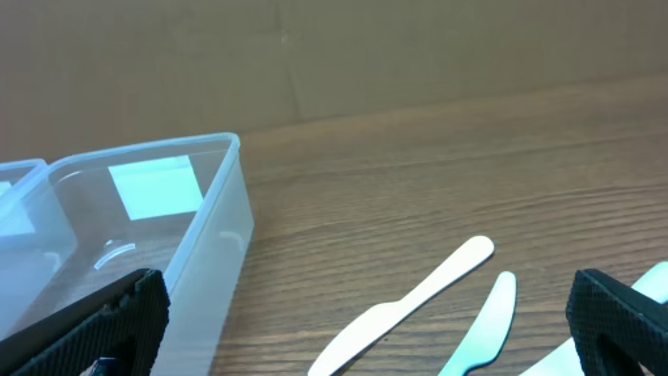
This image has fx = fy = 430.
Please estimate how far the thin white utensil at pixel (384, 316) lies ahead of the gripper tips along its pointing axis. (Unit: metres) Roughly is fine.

The thin white utensil at pixel (384, 316): 0.15 m.

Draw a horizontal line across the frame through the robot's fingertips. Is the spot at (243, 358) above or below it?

In the frame, the spot at (243, 358) is below the robot's fingertips.

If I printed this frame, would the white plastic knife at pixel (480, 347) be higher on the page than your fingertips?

No.

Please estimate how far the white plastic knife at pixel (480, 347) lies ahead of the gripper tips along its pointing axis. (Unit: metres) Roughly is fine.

The white plastic knife at pixel (480, 347): 0.12 m.

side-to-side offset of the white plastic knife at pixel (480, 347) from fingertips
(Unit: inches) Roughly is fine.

I'd say 3 in right.

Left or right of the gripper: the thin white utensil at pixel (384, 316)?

I'd say right.

